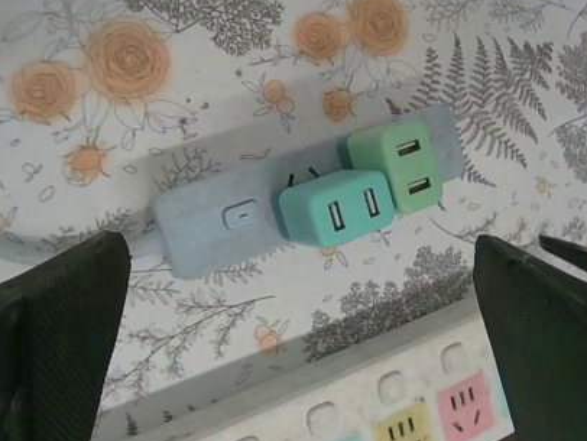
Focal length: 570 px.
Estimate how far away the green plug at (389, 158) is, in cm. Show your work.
Actual span: about 4.0 cm
Endpoints: (381, 126), (405, 213)
Apparent span = sqrt((405 - 381)^2 + (213 - 126)^2) = 90 px
Distance from the camera = focal length * actual span / apparent span = 570 * 4.0 / 90 = 25.3 cm
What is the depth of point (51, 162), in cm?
26.7
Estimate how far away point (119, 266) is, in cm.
14.3
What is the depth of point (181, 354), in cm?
28.9
